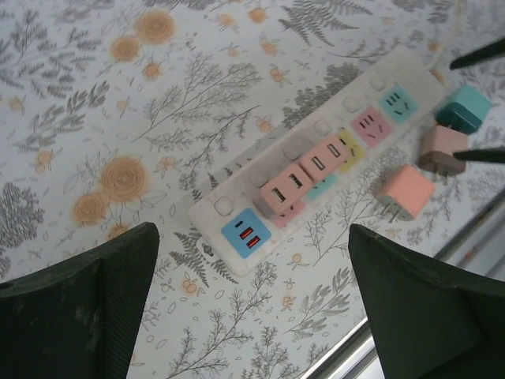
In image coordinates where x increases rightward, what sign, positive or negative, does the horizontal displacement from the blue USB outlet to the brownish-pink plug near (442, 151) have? positive
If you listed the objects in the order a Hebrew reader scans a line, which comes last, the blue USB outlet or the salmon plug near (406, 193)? the blue USB outlet
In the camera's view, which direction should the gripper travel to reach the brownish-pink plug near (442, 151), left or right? right
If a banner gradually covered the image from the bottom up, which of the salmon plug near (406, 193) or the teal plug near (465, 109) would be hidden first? the salmon plug
